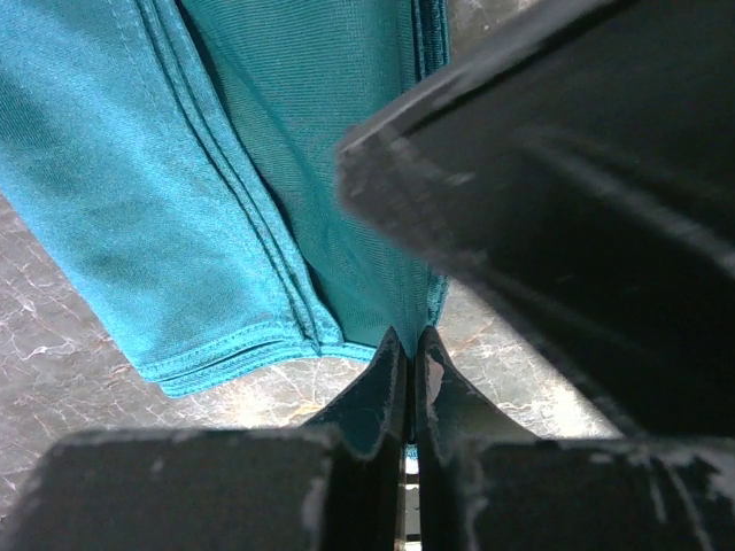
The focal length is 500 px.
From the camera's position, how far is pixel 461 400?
0.297 feet

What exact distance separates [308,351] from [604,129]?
0.517ft

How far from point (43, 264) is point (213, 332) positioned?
6.7cm

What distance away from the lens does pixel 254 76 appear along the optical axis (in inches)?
5.72

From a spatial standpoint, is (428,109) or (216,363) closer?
(428,109)

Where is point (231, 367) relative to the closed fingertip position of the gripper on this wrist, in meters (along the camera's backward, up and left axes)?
(-0.050, -0.017, 0.066)

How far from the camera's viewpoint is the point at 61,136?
0.525ft

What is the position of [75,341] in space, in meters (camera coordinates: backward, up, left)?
(-0.213, -0.027, 0.118)

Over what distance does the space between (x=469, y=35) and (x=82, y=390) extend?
21.3 cm

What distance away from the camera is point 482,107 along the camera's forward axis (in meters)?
0.056

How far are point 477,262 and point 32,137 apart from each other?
154 mm

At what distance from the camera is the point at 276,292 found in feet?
0.582

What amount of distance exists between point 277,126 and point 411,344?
0.254ft

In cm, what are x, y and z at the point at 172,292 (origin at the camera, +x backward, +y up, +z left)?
(-18.3, -0.6, 6.8)

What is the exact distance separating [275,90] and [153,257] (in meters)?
0.073

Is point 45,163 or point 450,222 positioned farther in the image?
point 45,163

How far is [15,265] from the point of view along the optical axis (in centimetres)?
19.7

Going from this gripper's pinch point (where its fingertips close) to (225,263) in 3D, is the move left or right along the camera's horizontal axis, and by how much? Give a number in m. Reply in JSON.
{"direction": "left", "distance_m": 0.062}

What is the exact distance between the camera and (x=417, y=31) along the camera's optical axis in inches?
5.33

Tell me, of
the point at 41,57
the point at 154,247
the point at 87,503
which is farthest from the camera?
the point at 154,247

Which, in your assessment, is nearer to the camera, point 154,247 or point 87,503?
point 87,503

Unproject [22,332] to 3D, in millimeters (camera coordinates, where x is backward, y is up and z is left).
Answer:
(-214, -23, 138)

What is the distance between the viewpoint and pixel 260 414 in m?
0.224

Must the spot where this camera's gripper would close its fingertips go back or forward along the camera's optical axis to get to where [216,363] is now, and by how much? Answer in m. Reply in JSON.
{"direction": "forward", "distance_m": 0.048}

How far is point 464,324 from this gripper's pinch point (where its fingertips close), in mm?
45

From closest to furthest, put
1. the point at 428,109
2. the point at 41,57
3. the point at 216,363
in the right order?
the point at 428,109 → the point at 41,57 → the point at 216,363

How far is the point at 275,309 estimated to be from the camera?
0.182 m
